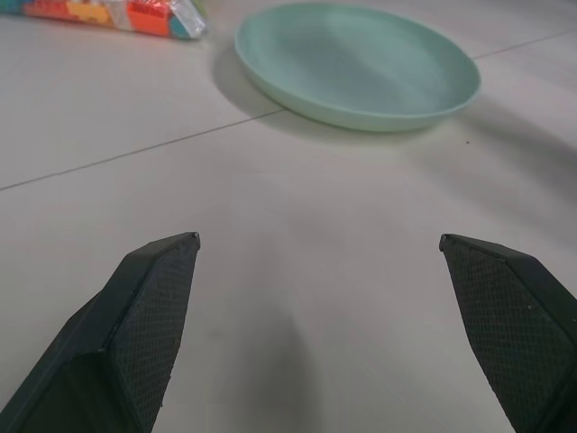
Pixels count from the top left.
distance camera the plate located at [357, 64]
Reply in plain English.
The z-distance from the camera to the plate located at [357, 64] is 307 mm.

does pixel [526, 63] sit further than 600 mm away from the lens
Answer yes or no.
No

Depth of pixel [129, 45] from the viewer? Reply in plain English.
From the look of it, pixel [129, 45] is 294 mm from the camera.

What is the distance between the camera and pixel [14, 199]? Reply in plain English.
In this image, the depth of pixel [14, 199] is roughly 177 mm.

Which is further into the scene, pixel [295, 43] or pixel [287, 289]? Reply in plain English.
Comparing pixel [295, 43] with pixel [287, 289], the object at greater depth is pixel [295, 43].

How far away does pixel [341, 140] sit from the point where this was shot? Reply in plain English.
Pixel [341, 140] is at a depth of 238 mm.

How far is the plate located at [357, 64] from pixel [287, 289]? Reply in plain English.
Pixel [287, 289] lies at a distance from the plate located at [357, 64] of about 232 mm.

